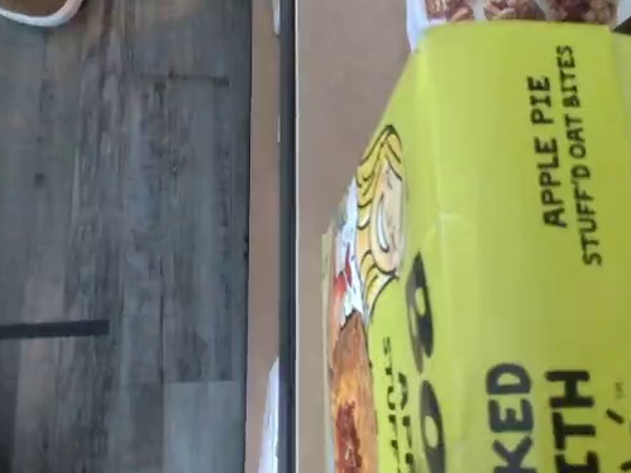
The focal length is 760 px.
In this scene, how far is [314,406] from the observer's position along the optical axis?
0.882 feet

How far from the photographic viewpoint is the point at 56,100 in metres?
1.05

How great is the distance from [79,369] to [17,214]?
0.22 meters

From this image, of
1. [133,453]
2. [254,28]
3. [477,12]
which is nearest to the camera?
[477,12]

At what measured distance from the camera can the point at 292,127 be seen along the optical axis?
1.004 ft

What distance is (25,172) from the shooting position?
1017mm

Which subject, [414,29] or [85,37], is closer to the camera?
[414,29]

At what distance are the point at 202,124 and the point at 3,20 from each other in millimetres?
310

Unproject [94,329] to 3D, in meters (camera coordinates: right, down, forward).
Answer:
(-0.277, 0.116, 0.971)

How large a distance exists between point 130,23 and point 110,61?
6.6 cm

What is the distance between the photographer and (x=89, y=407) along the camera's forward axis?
0.94 meters

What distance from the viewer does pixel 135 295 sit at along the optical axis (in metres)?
0.99

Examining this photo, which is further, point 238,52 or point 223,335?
point 238,52

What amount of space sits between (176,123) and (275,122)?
0.500 ft

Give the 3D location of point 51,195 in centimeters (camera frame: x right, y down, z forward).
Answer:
(-34.5, -5.4, 101.2)

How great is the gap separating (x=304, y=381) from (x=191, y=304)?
74.2 cm

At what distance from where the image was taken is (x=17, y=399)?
3.084 feet

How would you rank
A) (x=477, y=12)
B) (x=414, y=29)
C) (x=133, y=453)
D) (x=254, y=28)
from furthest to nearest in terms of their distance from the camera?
1. (x=254, y=28)
2. (x=133, y=453)
3. (x=414, y=29)
4. (x=477, y=12)

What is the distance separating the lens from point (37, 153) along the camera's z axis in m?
1.03

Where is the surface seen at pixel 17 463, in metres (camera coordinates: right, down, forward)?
(-0.352, 0.268, 0.921)

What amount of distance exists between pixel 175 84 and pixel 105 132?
117 mm

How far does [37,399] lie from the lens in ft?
3.09

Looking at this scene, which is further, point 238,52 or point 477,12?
point 238,52
